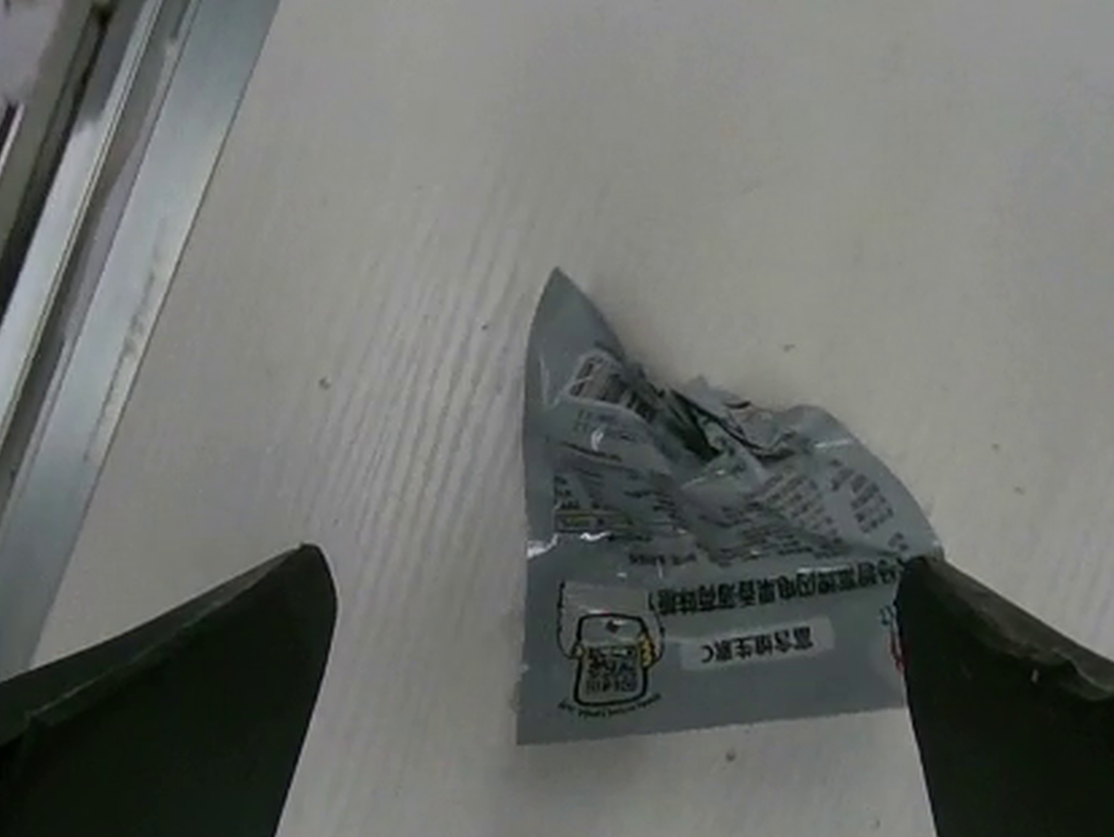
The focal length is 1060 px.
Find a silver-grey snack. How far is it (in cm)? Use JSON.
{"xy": [722, 539], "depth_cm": 21.5}
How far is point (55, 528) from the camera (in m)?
0.237
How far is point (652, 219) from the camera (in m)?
0.230
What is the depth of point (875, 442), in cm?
22.8
